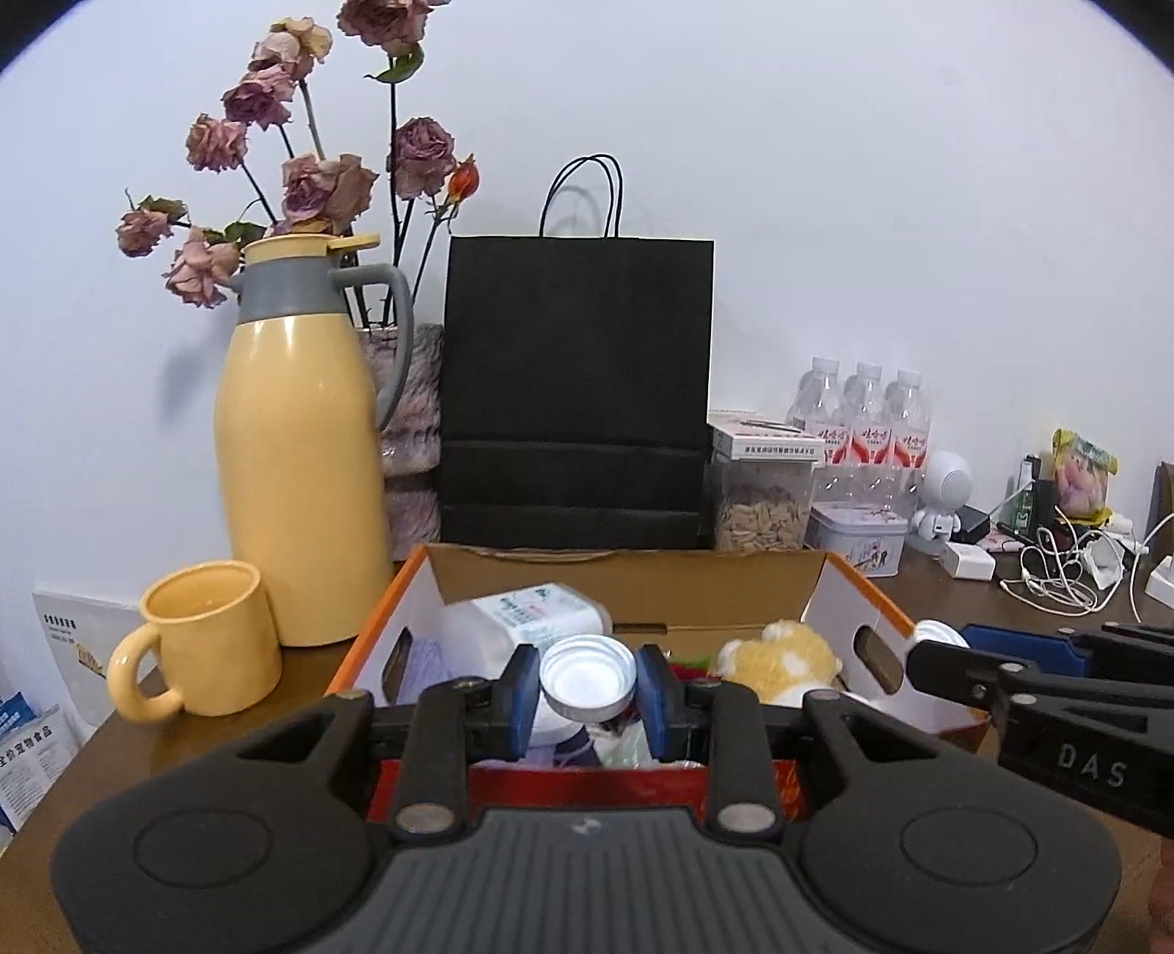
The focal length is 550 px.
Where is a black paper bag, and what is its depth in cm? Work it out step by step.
Position in the image: (575, 390)
Opposite edges: (439, 390), (707, 396)
Apparent size = √((707 − 439)² + (396 − 390)²) = 268 px
Actual size ≈ 25.4 cm
Depth = focal length × actual size / apparent size = 550 × 25.4 / 268 = 52.1 cm
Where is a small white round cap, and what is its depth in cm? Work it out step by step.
Position in the image: (587, 668)
Opposite edges: (540, 672), (634, 687)
Apparent size = √((634 − 540)² + (687 − 672)²) = 95 px
Actual size ≈ 2.4 cm
Depth = focal length × actual size / apparent size = 550 × 2.4 / 95 = 13.9 cm
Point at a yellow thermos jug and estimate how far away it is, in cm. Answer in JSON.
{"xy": [299, 477], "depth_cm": 34.8}
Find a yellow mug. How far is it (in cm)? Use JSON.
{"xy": [207, 639], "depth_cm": 27.7}
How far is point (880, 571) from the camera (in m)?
0.543
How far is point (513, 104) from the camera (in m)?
0.482
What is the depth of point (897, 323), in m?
0.581
